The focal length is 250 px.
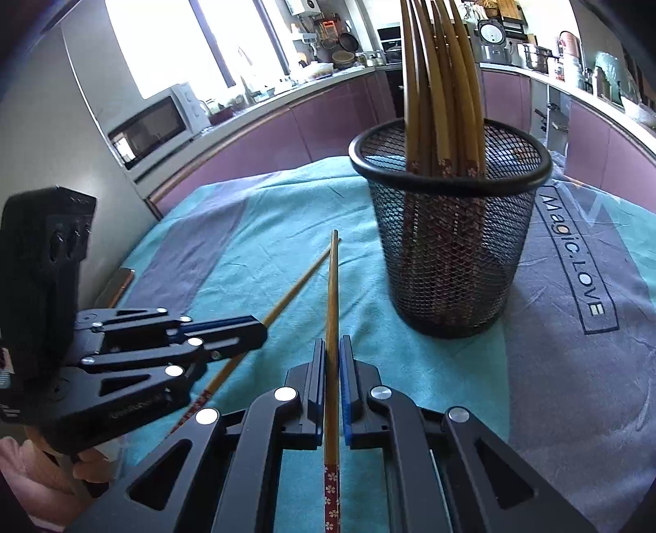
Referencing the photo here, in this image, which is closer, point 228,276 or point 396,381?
point 396,381

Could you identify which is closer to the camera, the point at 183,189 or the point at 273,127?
the point at 183,189

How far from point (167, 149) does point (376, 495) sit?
101.6 cm

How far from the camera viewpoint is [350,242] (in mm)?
210

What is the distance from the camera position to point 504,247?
0.085m

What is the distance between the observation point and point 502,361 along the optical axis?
0.113m

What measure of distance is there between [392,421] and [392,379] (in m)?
0.069

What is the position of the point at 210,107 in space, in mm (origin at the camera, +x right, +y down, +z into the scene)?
(-684, -1015, 1065)

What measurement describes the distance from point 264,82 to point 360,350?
1.903 metres

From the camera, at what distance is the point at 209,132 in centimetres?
63.5

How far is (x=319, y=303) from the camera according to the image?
0.177 meters

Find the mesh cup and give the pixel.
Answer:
[451, 254]

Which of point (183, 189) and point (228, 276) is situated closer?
point (228, 276)

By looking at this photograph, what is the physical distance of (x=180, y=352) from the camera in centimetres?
9.0

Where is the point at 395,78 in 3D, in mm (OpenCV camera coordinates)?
(569, -1781, 1591)

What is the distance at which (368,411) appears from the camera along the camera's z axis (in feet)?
0.235

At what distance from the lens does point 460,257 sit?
0.311 feet

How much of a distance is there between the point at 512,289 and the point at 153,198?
737 millimetres
